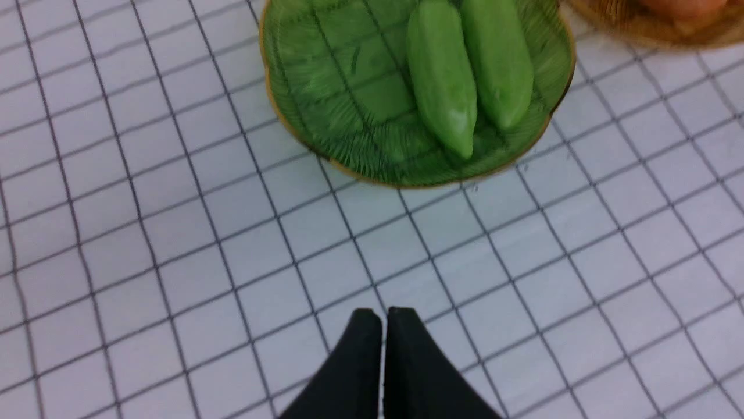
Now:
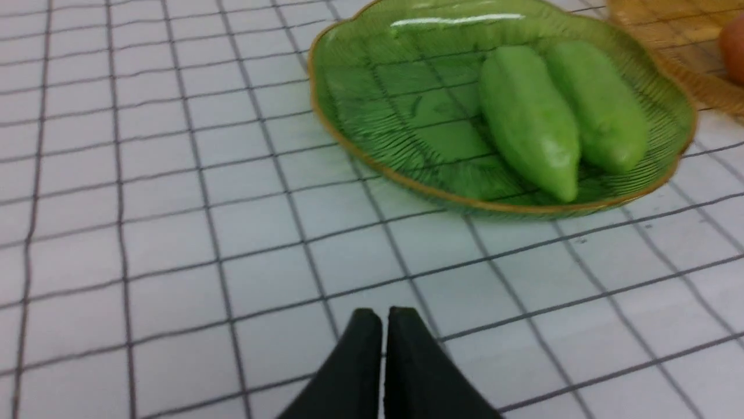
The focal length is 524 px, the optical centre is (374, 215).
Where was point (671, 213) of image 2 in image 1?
[549, 154]
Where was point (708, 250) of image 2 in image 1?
[571, 184]
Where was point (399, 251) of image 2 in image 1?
[349, 217]
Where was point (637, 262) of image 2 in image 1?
[518, 201]
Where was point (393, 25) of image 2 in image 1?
out of view
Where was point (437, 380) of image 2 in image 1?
on the gripper
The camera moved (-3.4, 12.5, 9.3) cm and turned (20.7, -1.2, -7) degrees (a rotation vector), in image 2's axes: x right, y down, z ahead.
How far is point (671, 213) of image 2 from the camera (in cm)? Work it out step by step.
In image 1: (549, 154)
Lens distortion: small
Corrected for the turn = (549, 154) rotated by (-20.7, 1.2, 7) degrees = (562, 370)
Disparity in y = 370 - 213 = 157 px
Pixels from centre = 370 - 215 = 155 px
Depth = (focal length · move down - pixels from centre · move ahead) / disparity = (524 · 12.5 - 155 · 9.3) / 157 = (6550 - 1441.5) / 157 = 5108.5 / 157 = 32.5 cm
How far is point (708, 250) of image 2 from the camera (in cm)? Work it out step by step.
In image 1: (571, 184)
Lens distortion: small
Corrected for the turn = (571, 184) rotated by (-20.7, 1.2, 7) degrees = (585, 406)
Disparity in y = 406 - 250 = 156 px
Pixels from centre = 406 - 215 = 191 px
Depth = (focal length · move down - pixels from centre · move ahead) / disparity = (524 · 12.5 - 191 · 9.3) / 156 = (6550 - 1776.3) / 156 = 4773.7 / 156 = 30.6 cm
